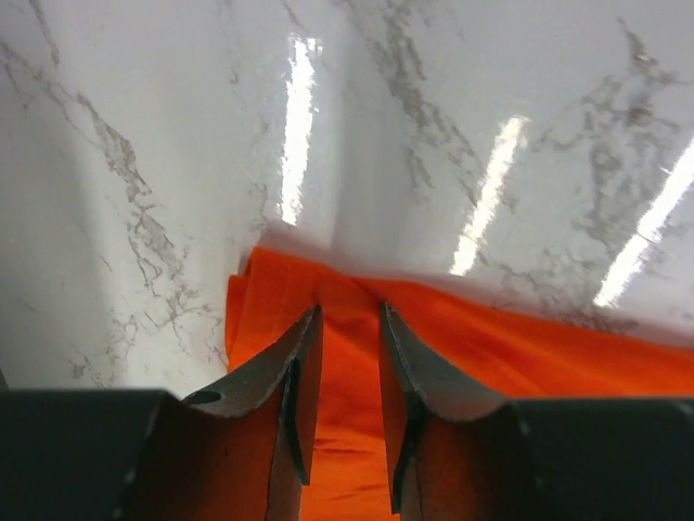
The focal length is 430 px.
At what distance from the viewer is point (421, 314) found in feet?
0.516

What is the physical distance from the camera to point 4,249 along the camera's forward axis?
164 mm

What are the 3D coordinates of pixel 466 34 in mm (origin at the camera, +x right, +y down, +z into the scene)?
(29, -59, 109)

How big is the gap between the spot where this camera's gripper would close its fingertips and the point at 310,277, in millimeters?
20

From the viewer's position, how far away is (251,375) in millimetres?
86

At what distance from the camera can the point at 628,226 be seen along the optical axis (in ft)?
0.439

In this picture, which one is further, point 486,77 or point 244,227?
point 244,227

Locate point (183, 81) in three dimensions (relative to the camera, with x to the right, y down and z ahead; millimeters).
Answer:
(-49, -52, 123)

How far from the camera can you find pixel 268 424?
0.065 metres

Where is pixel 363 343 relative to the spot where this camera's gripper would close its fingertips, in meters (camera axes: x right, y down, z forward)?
(0.006, 0.013, 0.016)

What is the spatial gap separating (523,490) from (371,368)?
0.139 metres

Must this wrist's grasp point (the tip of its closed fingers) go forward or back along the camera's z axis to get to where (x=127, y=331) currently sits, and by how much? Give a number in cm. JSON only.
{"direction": "forward", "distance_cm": 3.3}

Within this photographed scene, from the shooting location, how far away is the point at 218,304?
0.169 m

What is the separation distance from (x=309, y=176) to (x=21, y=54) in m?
0.090

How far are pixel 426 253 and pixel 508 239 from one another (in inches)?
1.07

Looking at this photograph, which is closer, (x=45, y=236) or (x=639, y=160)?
(x=639, y=160)

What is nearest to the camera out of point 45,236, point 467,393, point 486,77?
point 467,393

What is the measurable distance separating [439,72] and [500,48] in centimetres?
1.6

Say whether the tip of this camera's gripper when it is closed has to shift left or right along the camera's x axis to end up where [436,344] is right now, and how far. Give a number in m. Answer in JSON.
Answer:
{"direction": "right", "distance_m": 0.034}

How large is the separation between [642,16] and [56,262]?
206 millimetres

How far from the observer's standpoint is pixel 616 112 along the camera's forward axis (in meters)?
0.116

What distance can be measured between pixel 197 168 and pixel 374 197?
0.058 metres

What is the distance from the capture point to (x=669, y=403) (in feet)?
0.110

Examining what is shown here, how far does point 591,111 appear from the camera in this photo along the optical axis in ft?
0.382

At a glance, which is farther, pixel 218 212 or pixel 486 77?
pixel 218 212

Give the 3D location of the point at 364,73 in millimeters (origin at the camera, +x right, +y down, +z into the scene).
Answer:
(3, -52, 117)

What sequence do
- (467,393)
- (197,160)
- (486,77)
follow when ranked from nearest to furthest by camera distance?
(467,393)
(486,77)
(197,160)
